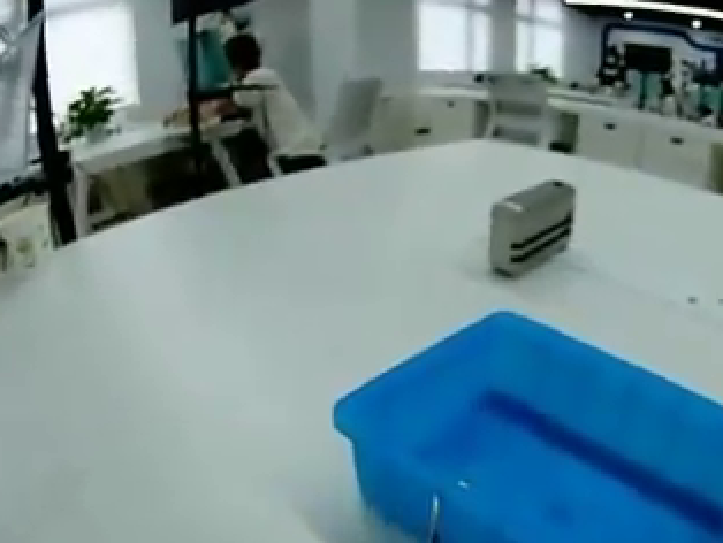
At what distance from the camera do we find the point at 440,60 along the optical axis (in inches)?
218.34

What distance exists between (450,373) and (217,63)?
1776 millimetres

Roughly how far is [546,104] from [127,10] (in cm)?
368.0

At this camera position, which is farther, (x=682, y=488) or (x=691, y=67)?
(x=691, y=67)

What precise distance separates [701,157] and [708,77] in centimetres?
353.3

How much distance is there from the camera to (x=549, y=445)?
0.224 meters

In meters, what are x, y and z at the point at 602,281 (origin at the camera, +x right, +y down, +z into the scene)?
(0.216, 0.005, 0.404)

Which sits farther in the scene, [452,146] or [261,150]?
[261,150]

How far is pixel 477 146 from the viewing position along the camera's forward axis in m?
1.066

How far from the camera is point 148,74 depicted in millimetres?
3986

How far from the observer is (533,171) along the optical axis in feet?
2.688

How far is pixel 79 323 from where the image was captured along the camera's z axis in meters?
0.393

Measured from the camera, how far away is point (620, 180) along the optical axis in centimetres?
78.6

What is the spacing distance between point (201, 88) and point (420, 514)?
6.112ft

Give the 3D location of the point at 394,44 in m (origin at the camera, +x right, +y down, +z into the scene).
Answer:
(0.252, -2.116, 4.182)

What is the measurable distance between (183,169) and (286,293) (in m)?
2.325

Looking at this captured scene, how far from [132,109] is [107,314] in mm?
4360

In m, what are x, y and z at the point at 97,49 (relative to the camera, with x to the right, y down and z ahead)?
(-2.398, -2.051, 3.606)

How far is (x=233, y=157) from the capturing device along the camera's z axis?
7.828 ft

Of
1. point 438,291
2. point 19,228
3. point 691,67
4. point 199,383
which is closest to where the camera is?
point 199,383

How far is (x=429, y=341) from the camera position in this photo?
328 millimetres

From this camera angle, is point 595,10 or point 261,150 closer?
point 261,150

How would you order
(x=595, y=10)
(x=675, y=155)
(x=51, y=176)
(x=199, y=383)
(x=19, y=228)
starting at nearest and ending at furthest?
(x=199, y=383), (x=19, y=228), (x=51, y=176), (x=675, y=155), (x=595, y=10)
